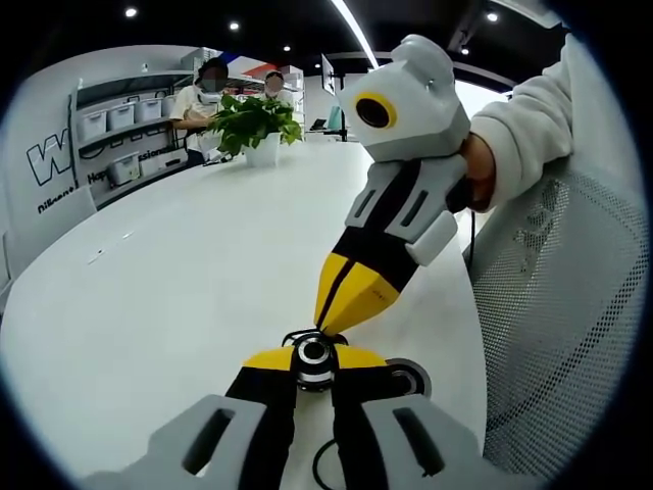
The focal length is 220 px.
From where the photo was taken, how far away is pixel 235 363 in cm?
13.1

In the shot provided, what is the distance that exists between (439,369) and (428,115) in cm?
16.2

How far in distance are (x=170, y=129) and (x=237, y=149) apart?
242.6 centimetres

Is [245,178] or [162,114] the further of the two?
[162,114]

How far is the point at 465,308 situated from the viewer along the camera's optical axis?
0.166 metres

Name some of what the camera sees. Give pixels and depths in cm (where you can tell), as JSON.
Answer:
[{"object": "small metal wheel", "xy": [313, 363], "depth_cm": 11.6}, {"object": "black rubber ring", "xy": [298, 334]}]

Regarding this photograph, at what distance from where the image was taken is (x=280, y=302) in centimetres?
18.5

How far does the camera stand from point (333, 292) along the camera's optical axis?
130mm

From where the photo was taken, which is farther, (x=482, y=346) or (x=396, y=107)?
(x=482, y=346)

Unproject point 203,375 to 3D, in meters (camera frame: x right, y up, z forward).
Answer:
(-0.086, -0.091, 0.119)

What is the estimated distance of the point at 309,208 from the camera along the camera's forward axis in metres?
0.367

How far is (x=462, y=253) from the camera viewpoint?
0.247 metres

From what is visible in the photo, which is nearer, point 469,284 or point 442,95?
point 442,95

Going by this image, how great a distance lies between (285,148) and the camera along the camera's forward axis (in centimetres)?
125.1

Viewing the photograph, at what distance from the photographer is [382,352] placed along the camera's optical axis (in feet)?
0.459

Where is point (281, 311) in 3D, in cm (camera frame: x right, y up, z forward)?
(-3.5, -5.3, 17.6)

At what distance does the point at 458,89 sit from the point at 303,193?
5416mm
